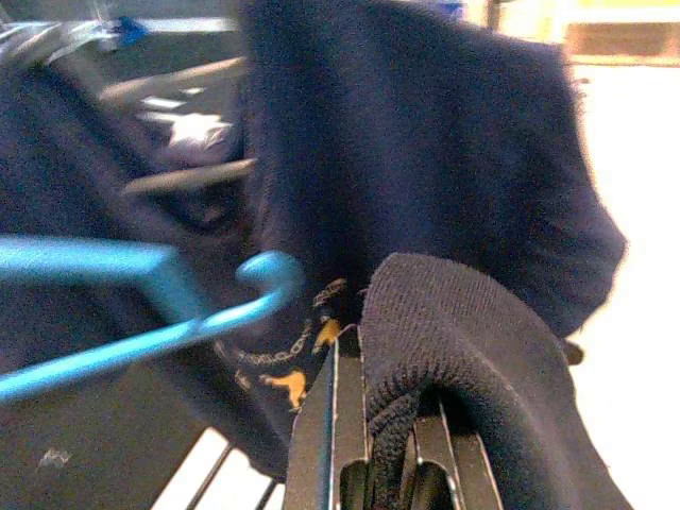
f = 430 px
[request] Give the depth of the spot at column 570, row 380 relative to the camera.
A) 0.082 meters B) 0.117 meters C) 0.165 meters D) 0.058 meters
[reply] B) 0.117 meters
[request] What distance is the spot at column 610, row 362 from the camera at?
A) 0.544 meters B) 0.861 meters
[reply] B) 0.861 meters
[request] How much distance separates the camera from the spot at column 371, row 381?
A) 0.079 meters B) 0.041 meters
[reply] A) 0.079 meters
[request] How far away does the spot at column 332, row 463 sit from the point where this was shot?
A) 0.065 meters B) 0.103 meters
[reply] A) 0.065 meters
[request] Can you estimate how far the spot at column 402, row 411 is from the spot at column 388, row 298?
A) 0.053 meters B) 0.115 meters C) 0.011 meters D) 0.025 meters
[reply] D) 0.025 meters
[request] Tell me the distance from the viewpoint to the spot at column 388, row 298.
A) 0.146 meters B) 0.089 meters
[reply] B) 0.089 meters
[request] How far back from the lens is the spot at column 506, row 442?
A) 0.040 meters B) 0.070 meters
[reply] B) 0.070 meters
